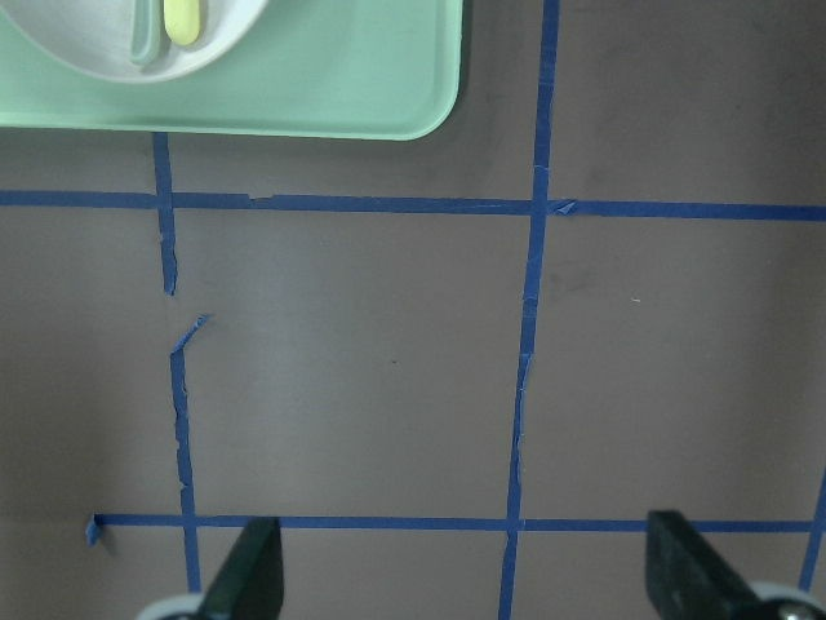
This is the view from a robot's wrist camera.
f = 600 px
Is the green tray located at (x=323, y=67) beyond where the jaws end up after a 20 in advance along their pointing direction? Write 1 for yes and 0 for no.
0
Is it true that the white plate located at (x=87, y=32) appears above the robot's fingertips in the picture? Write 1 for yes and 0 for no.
1
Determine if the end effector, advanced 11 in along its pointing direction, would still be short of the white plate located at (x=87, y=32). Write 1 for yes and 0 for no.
0
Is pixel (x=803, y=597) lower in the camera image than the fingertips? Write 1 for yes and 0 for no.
1
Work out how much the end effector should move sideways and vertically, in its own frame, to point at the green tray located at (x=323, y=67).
Left by 2.8 in, up by 7.3 in
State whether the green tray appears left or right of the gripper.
Left
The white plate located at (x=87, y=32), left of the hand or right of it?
Left
